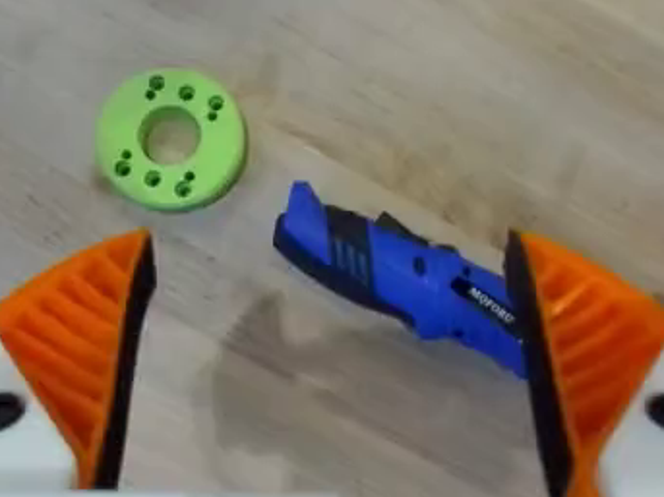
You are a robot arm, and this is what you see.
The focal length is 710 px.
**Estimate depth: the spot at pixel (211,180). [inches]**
16.6in.

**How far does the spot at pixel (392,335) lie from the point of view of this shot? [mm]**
I'd say 439mm.

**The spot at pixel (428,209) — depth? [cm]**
About 45.1cm from the camera.

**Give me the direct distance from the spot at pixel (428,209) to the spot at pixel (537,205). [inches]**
2.8in or so.

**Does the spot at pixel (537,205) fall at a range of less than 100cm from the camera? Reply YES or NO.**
YES

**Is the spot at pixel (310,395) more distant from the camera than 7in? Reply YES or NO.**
YES

